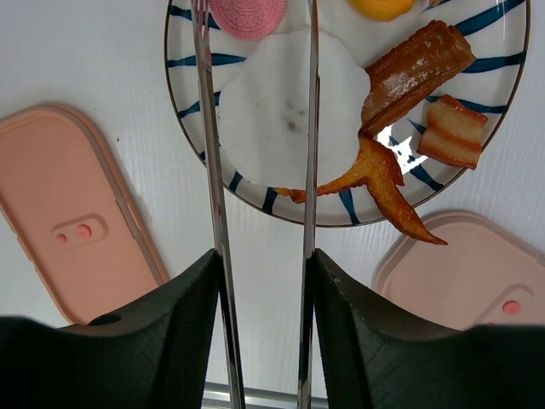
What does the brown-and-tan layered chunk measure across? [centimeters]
Around 3.0 centimetres
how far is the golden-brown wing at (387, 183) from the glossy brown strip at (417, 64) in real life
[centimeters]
Around 6.7 centimetres
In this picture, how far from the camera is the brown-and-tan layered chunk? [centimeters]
Around 19.1 centimetres
